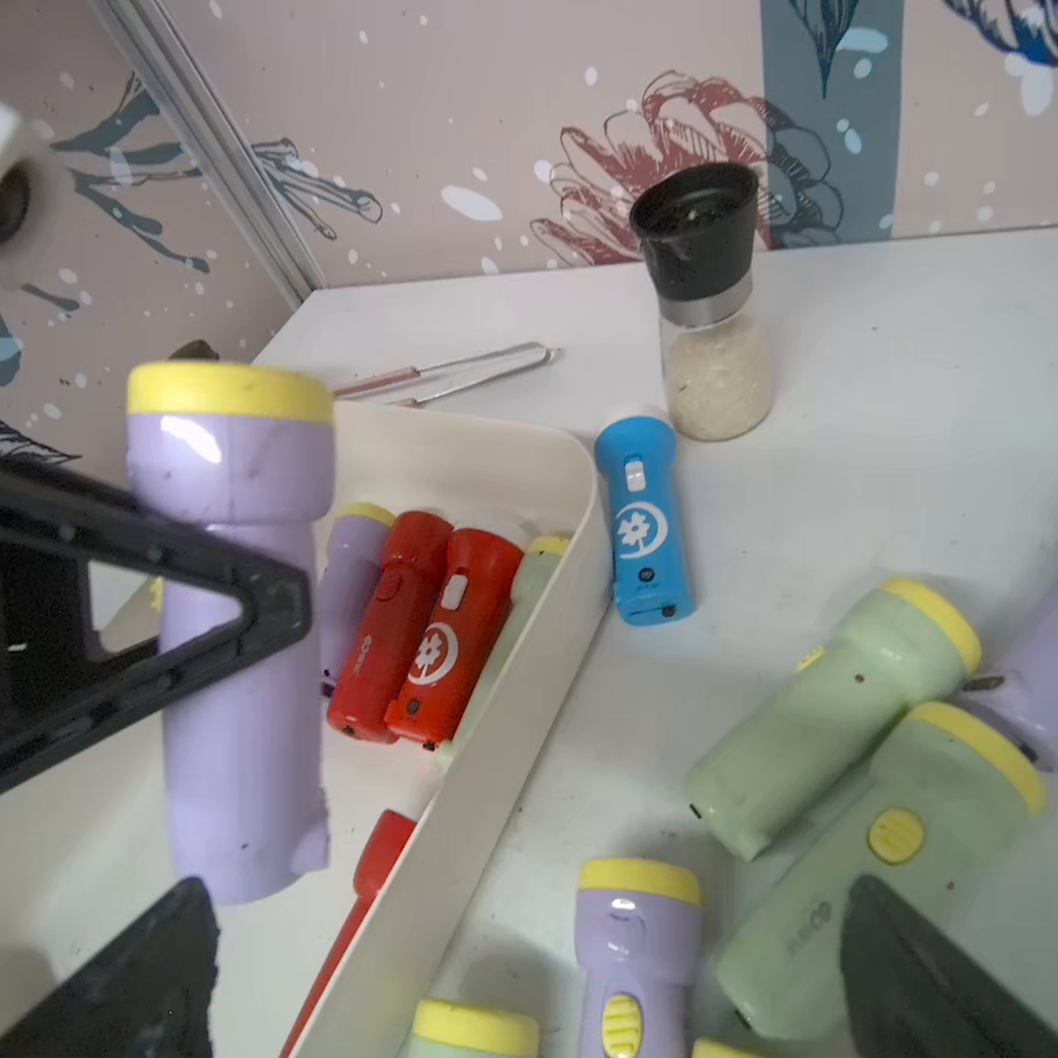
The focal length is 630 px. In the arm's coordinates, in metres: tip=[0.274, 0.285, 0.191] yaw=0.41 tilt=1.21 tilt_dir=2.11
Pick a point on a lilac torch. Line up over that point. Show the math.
Lilac torch: pixel (246, 763)
Where the gripper would land: (680, 1038)
Offset right in the image ≈ -0.077 m
Offset up in the image ≈ 0.038 m
Image right, in the arm's axes = (cos(yaw), sin(yaw)) = (cos(0.41), sin(0.41)) = (0.917, 0.399)
Image up, in the arm's axes = (-sin(yaw), cos(yaw)) = (-0.399, 0.917)
Move = offset right × image right + offset up × image up = -0.077 × (0.917, 0.399) + 0.038 × (-0.399, 0.917) = (-0.086, 0.004) m
Target = tip + move = (0.274, 0.285) + (-0.086, 0.004) = (0.188, 0.289) m
Distance to move = √((-0.086)² + 0.004²) = 0.086 m
Lined up already (within 0.02 m)? 0.086 ≥ 0.02, so no
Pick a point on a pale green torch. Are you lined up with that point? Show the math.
Pale green torch: pixel (937, 773)
Where the gripper would land: (680, 1038)
Offset right in the image ≈ 0.096 m
Offset up in the image ≈ 0.064 m
Image right, in the arm's axes = (cos(yaw), sin(yaw)) = (cos(0.41), sin(0.41)) = (0.917, 0.399)
Image up, in the arm's axes = (-sin(yaw), cos(yaw)) = (-0.399, 0.917)
Move = offset right × image right + offset up × image up = 0.096 × (0.917, 0.399) + 0.064 × (-0.399, 0.917) = (0.062, 0.097) m
Target = tip + move = (0.274, 0.285) + (0.062, 0.097) = (0.336, 0.382) m
Distance to move = √(0.062² + 0.097²) = 0.115 m
Lined up (within 0.02 m)? 0.115 ≥ 0.02, so no
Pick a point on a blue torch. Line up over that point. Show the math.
Blue torch: pixel (642, 527)
Where the gripper would land: (680, 1038)
Offset right in the image ≈ 0.011 m, ignoring height (the point only appears left of the landing spot because of the viewpoint)
Offset up in the image ≈ 0.199 m
Image right, in the arm's axes = (cos(yaw), sin(yaw)) = (cos(0.41), sin(0.41)) = (0.917, 0.399)
Image up, in the arm's axes = (-sin(yaw), cos(yaw)) = (-0.399, 0.917)
Move = offset right × image right + offset up × image up = 0.011 × (0.917, 0.399) + 0.199 × (-0.399, 0.917) = (-0.069, 0.187) m
Target = tip + move = (0.274, 0.285) + (-0.069, 0.187) = (0.205, 0.472) m
Distance to move = √((-0.069)² + 0.187²) = 0.199 m
Lined up already (within 0.02 m)? 0.199 ≥ 0.02, so no
